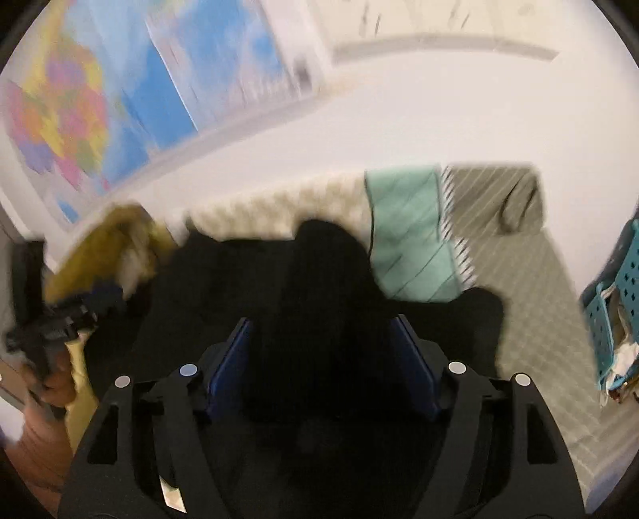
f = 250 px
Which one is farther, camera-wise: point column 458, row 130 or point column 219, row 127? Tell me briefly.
Point column 219, row 127 is the farther one.
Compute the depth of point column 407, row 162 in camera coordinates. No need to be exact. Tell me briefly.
240 mm.
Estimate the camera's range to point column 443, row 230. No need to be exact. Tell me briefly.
258 mm from the camera.
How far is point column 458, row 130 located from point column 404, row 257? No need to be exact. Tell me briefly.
About 156 mm.
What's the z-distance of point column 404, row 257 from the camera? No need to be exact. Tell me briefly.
I'd say 273 mm.
